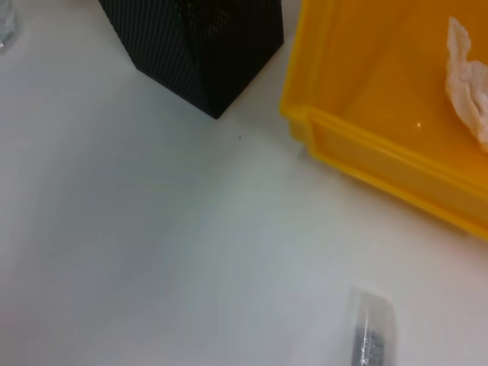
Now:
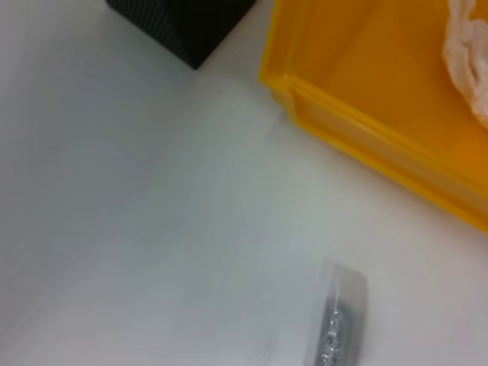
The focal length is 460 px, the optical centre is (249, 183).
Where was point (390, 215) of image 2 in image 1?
[412, 242]
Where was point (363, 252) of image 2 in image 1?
[388, 279]
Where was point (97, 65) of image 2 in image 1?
[126, 120]
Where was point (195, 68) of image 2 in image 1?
[216, 117]
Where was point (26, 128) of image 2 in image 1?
[59, 178]
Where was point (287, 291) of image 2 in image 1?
[316, 322]
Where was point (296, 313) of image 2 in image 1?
[326, 344]
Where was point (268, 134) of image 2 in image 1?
[288, 172]
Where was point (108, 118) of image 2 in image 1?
[136, 165]
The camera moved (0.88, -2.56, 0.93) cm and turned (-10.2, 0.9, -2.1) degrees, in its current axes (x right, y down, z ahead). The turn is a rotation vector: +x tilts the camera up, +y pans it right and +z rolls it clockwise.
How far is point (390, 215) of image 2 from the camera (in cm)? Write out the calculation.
Match in image 1: (412, 242)
Lens distortion: small
Without the rotation = (412, 242) rotated by (10.2, -0.9, 2.1) degrees = (402, 165)
Shift in y = 165 - 215 = -50 px
Pixels from centre = 165 - 183 = -18 px
Depth = (focal length · move down - pixels from centre · move ahead) / shift = (460 · (-2.56) - (-18) · 0.93) / (-50) = (-1177.6 - (-16.74)) / (-50) = -1160.86 / (-50) = 23.2 cm
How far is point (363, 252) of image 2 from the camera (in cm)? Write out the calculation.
Match in image 1: (388, 279)
Lens distortion: small
Without the rotation = (388, 279) rotated by (10.2, -0.9, 2.1) degrees = (375, 200)
Shift in y = 200 - 252 = -52 px
Pixels from centre = 200 - 183 = 17 px
Depth = (focal length · move down - pixels from centre · move ahead) / shift = (460 · (-2.56) - 17 · 0.93) / (-52) = (-1177.6 - 15.81) / (-52) = -1193.41 / (-52) = 23.0 cm
